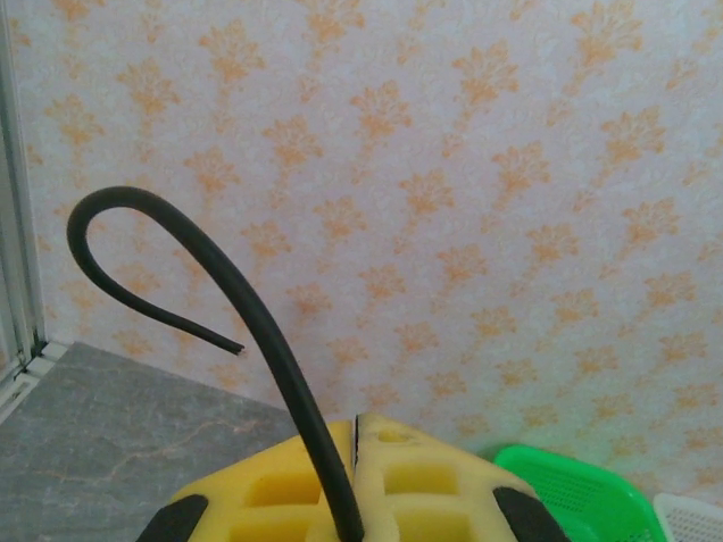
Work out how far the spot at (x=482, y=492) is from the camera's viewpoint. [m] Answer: 0.061
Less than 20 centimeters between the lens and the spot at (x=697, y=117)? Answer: no
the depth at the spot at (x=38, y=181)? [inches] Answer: 19.5
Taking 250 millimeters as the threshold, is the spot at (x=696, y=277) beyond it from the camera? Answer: yes
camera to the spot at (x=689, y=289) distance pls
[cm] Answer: 47.8
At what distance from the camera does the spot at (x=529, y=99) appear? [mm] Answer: 389
